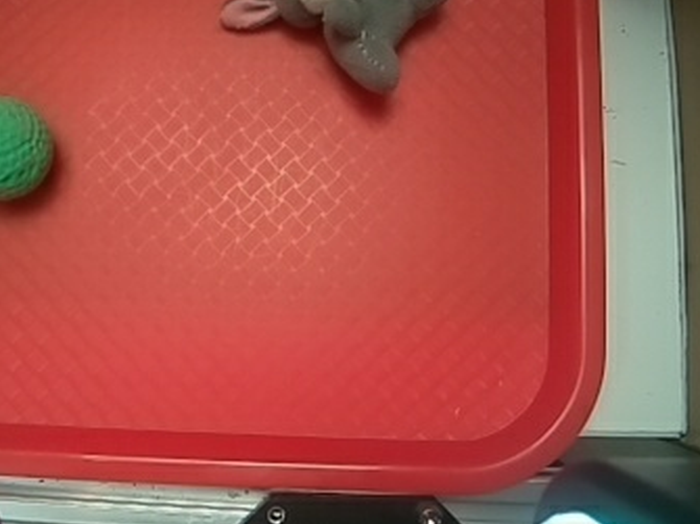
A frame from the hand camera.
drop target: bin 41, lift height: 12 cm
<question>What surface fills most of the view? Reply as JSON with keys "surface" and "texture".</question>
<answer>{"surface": "tray", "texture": "woven pattern"}</answer>
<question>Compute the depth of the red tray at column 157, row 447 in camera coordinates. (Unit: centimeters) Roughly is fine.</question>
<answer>27</answer>
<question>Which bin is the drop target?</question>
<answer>Bin 41</answer>
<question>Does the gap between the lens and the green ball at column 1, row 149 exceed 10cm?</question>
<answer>yes</answer>
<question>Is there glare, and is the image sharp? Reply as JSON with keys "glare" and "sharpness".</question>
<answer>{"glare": true, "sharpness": "slightly soft"}</answer>
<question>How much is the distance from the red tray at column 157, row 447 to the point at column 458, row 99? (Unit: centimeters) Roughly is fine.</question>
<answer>19</answer>
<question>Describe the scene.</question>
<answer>A red tray with a rounded corner and raised rim fills most of the view. A green textured ball is partly visible at the left edge, and a grey plush toy with a pinkish ear-like part is cut off at the top. Part of a dark device shows at the bottom edge.</answer>
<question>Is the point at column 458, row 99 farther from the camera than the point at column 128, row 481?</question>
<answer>yes</answer>
